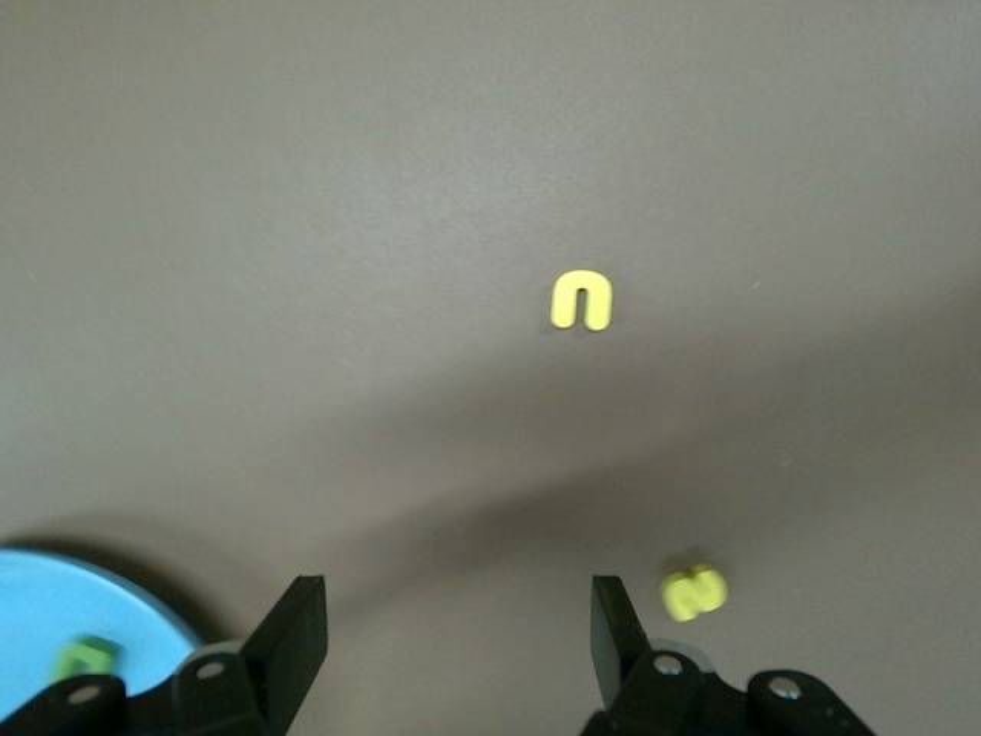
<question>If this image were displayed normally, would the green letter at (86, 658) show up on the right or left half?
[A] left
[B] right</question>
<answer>[A]</answer>
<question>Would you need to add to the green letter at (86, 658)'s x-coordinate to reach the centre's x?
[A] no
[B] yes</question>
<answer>[B]</answer>
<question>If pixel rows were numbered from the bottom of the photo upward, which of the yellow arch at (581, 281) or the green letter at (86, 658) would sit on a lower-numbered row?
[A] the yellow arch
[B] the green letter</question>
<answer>[B]</answer>
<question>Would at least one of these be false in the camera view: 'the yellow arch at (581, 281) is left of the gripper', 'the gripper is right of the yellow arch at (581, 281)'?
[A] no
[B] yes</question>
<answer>[B]</answer>
